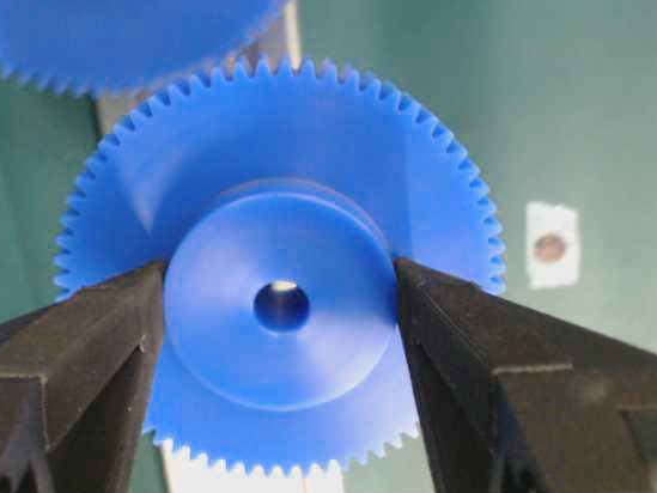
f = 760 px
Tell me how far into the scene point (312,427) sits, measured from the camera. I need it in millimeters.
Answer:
178 mm
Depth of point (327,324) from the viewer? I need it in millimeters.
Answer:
157 mm
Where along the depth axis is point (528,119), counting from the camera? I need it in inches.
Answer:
10.1 in
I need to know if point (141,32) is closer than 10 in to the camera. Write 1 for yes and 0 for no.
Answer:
1
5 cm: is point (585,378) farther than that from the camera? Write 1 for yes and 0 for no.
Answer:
1
